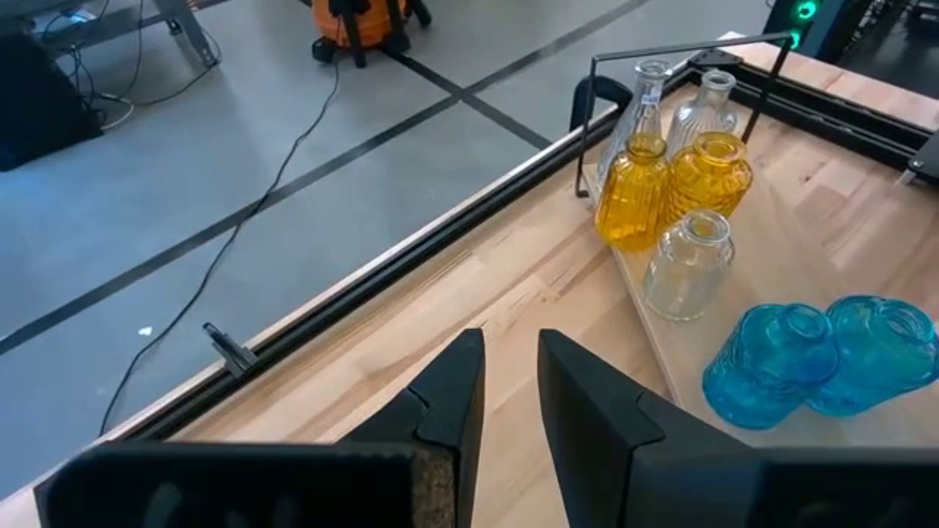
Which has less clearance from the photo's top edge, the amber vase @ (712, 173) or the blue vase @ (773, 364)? the amber vase
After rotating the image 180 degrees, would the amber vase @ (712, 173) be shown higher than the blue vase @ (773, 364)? no
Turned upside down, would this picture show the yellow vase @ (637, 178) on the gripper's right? no
